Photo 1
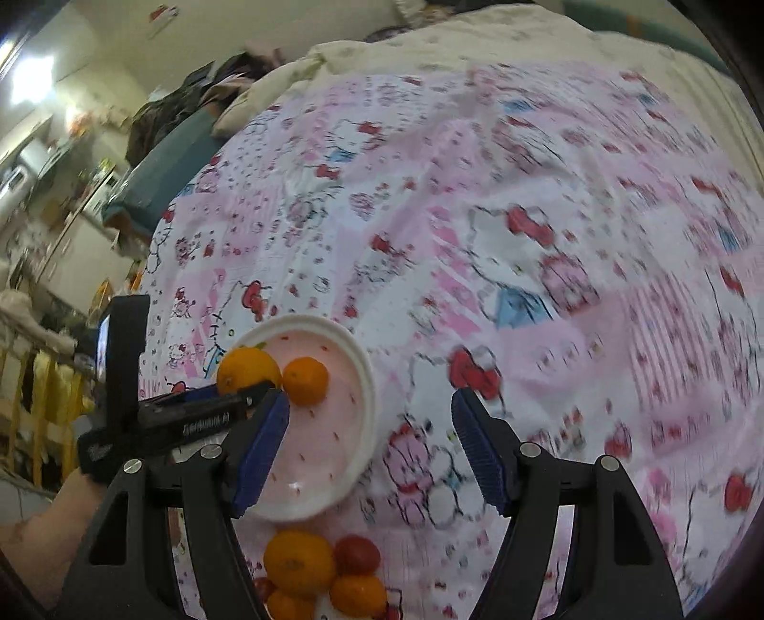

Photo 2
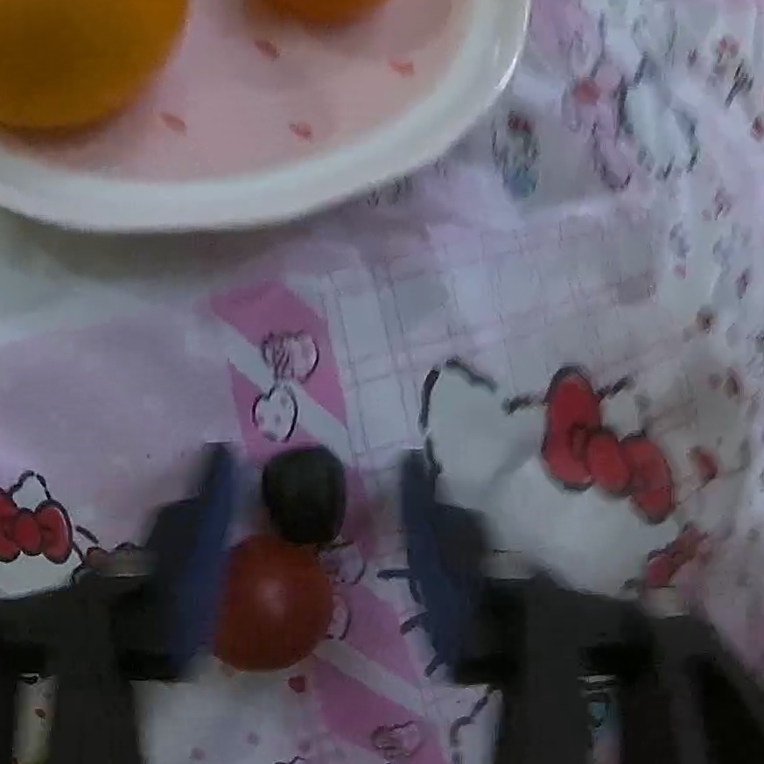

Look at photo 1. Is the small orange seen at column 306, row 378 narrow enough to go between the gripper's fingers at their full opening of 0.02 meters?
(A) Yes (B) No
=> (B) No
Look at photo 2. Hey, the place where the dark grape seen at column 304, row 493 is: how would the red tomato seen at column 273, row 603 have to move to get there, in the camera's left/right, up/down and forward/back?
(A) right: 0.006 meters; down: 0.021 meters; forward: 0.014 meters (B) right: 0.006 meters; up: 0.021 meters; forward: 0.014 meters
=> (B) right: 0.006 meters; up: 0.021 meters; forward: 0.014 meters
